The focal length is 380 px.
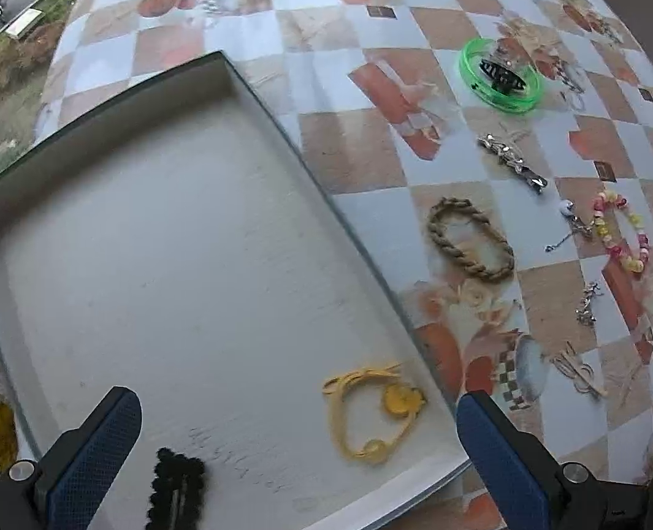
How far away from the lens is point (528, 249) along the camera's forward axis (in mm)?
234

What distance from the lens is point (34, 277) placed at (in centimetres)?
19.4

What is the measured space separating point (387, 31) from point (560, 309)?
0.26 metres

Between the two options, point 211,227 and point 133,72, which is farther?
point 133,72

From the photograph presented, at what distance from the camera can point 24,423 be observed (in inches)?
5.64

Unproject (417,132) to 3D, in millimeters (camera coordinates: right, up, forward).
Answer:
(66, 94, 252)

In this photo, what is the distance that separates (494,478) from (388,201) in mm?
182

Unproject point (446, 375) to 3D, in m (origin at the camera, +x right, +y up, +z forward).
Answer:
(0.071, -0.064, 0.208)

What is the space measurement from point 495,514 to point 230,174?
0.27 m

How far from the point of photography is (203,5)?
27.8 centimetres

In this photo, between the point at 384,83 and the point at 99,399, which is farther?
the point at 384,83

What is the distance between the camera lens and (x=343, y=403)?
0.19 m

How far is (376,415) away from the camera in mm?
194

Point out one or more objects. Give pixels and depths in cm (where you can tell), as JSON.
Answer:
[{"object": "yellow bracelet", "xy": [371, 415]}, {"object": "silver clip", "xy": [513, 162], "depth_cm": 25.1}, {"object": "brown braided bracelet", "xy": [469, 241]}, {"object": "white tray", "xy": [146, 255], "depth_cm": 20.6}, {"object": "black hair clip", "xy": [174, 514], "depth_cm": 16.2}, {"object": "green bangle", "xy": [501, 75]}]

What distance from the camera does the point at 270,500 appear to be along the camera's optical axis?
0.17m

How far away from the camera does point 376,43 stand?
0.905 ft

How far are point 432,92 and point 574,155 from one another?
135 millimetres

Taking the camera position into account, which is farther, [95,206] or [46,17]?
[46,17]
